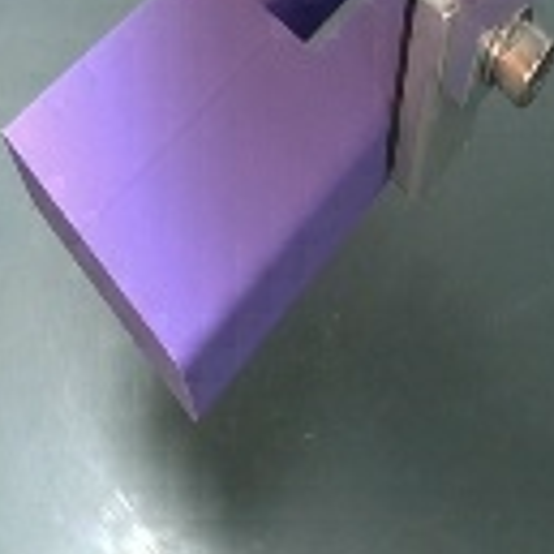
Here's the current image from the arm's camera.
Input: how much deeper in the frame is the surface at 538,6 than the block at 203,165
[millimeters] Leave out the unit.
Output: 122
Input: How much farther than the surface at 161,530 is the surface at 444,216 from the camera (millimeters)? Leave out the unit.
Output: 35
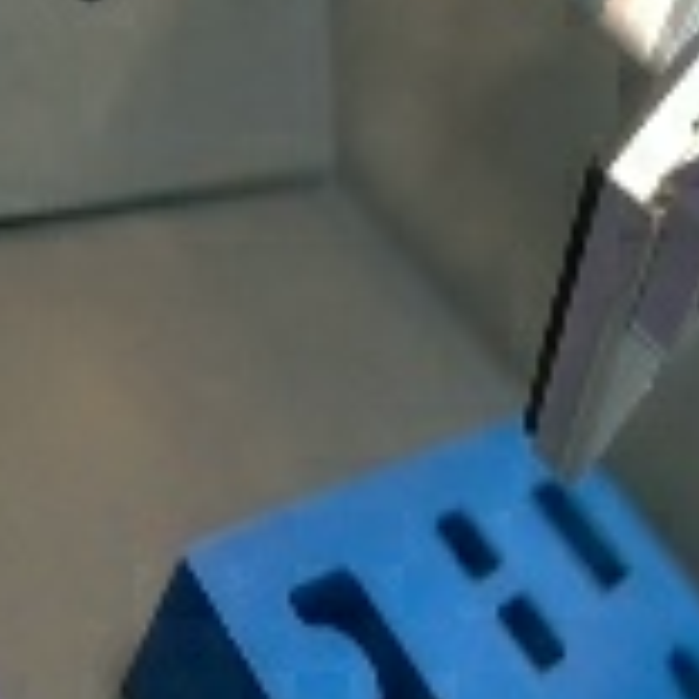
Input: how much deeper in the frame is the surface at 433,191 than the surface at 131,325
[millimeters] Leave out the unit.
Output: 173
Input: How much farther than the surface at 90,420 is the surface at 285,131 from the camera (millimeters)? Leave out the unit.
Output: 211
